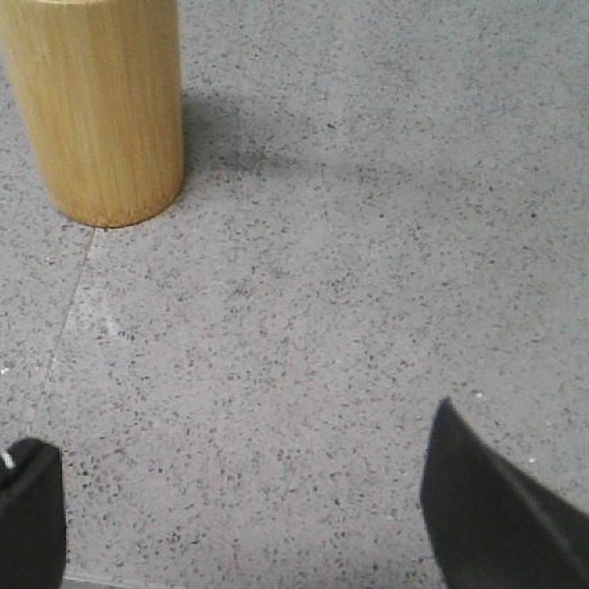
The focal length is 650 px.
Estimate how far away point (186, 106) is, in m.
0.41
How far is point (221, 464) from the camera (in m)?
0.28
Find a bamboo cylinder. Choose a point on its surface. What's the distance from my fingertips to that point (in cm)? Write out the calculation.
Where the fingertips would meet: at (243, 480), depth ≈ 11.7 cm
Bamboo cylinder: at (91, 65), depth ≈ 26.8 cm
Ahead = object depth - fingertip depth = 26.8 - 11.7 = 15.1 cm
Right of the fingertips ≈ -5.8 cm
Down from the fingertips ≈ -12.9 cm
Straight-line distance = √(ahead² + right² + down²) = √(15.1² + (-5.8)² + (-12.9)²) = 20.7 cm
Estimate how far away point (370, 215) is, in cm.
35.8
